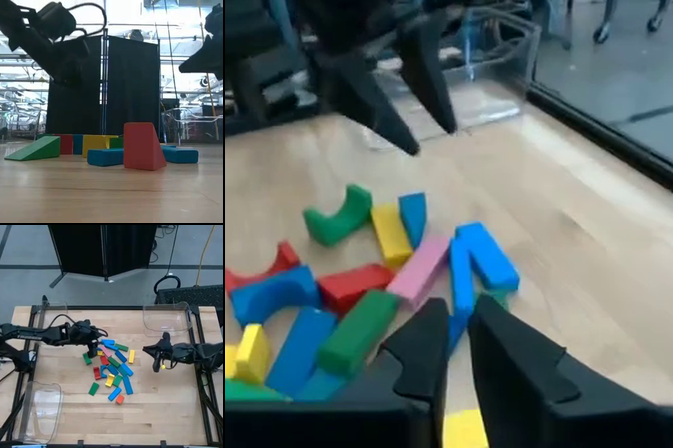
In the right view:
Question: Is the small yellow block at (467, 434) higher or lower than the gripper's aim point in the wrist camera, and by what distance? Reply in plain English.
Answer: Viewed through the wrist-mounted camera, the small yellow block at (467, 434) is displaced vertically from the gripper's boresight by 13.2 cm down.

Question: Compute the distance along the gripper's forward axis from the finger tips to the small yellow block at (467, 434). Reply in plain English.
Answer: Depth-wise, along the approach, the small yellow block at (467, 434) lies in front of the fingers by 8.9 cm.

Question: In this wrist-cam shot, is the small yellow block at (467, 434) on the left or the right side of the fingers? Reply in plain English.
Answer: With the gripper as reference, the small yellow block at (467, 434) sits to the right.

